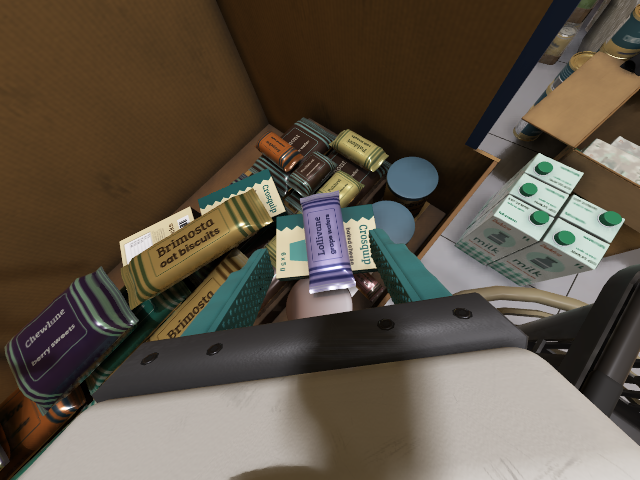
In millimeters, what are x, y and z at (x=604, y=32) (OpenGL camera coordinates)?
(785, 572, -644)

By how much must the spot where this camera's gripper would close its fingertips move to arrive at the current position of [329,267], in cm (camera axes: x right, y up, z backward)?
(1.1, -2.0, -6.9)

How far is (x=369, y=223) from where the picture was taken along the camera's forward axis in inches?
11.46

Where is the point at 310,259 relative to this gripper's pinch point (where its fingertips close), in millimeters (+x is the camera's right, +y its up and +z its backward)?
(-11, -12, -78)

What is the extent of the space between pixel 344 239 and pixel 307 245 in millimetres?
43

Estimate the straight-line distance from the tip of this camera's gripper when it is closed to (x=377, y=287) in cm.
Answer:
18.1

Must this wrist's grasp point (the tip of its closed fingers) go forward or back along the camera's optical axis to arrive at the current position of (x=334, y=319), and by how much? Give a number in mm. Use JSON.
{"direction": "back", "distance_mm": 114}

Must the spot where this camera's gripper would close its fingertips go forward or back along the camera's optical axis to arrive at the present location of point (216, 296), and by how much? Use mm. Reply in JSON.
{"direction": "back", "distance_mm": 63}

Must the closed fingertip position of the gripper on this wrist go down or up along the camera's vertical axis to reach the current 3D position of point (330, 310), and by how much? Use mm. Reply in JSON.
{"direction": "down", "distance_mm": 74}

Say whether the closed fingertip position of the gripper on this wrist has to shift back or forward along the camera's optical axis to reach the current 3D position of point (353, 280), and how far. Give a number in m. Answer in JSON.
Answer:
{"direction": "forward", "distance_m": 0.071}

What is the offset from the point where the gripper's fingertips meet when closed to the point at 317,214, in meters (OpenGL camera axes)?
(-0.003, 0.041, -0.096)

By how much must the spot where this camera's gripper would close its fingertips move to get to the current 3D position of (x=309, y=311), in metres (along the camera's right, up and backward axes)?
(-0.013, -0.076, -0.098)

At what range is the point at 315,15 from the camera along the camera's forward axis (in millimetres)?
289

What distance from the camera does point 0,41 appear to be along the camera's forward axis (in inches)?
10.81

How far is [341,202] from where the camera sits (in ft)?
1.091

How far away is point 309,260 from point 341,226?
0.055 metres

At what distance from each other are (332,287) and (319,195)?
0.120m

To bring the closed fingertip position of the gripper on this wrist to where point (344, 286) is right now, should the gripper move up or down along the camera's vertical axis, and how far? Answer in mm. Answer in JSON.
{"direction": "down", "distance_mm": 41}

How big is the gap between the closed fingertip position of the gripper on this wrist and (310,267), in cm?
7.9

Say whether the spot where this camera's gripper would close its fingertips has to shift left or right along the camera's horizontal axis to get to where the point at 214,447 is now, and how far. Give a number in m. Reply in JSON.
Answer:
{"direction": "left", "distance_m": 0.019}
